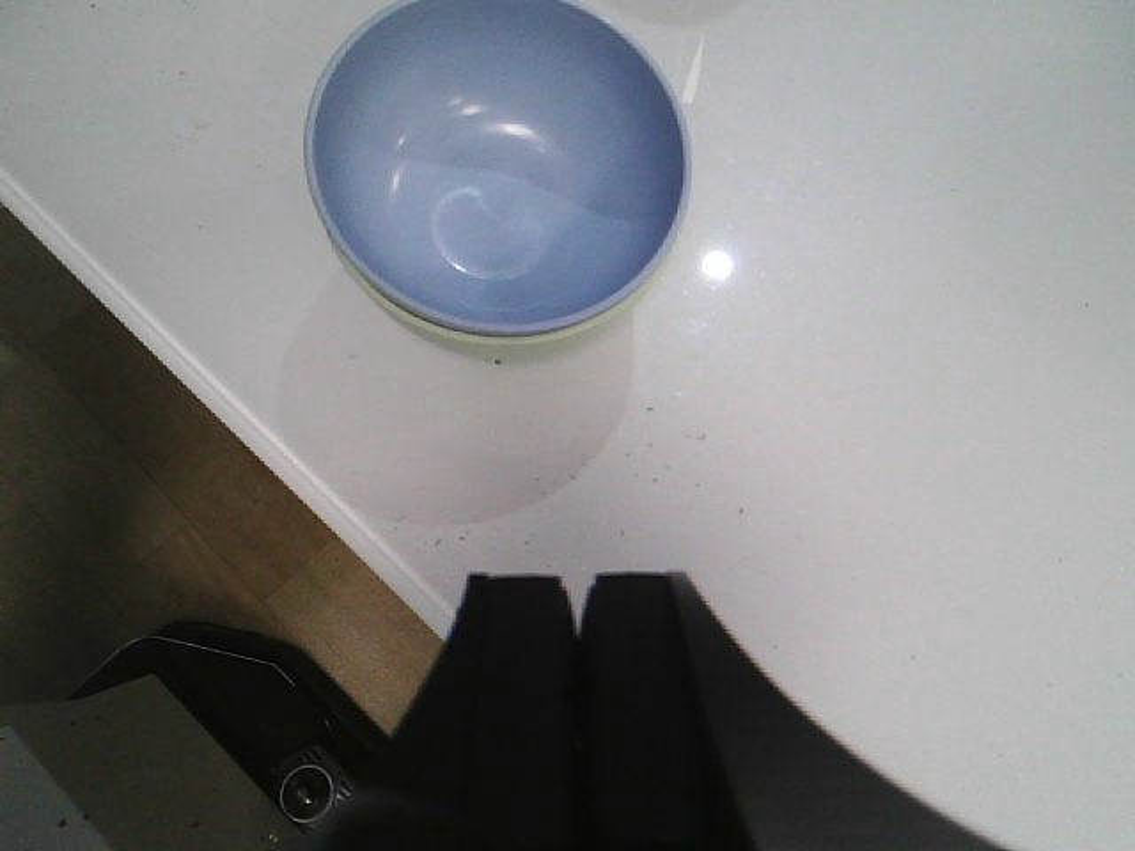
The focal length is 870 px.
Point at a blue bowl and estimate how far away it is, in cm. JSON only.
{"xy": [499, 181], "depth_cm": 36.7}
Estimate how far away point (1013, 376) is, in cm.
36.5
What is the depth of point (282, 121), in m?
0.400
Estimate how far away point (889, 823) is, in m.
0.071
